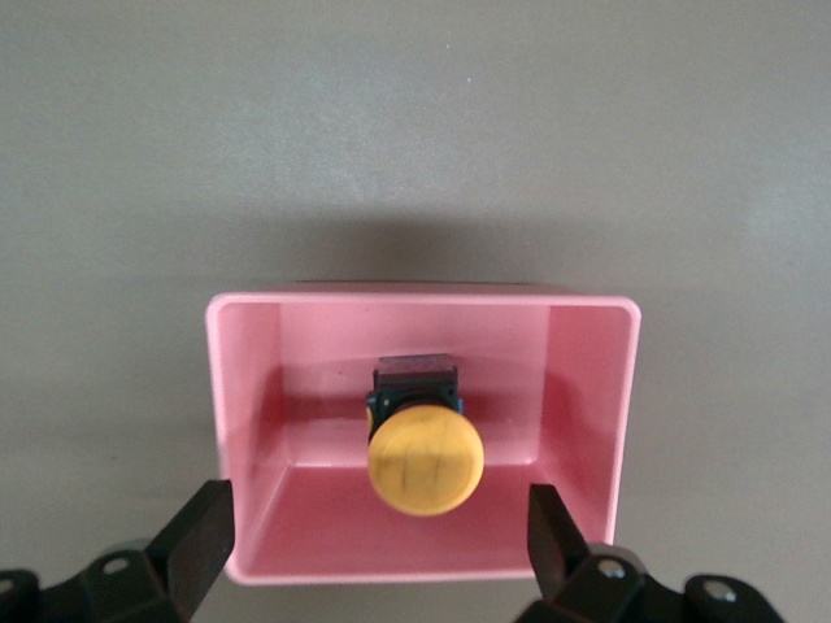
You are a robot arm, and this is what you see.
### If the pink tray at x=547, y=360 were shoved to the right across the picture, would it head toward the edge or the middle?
The edge.

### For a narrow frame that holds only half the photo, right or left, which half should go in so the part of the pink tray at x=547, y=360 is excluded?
Left.

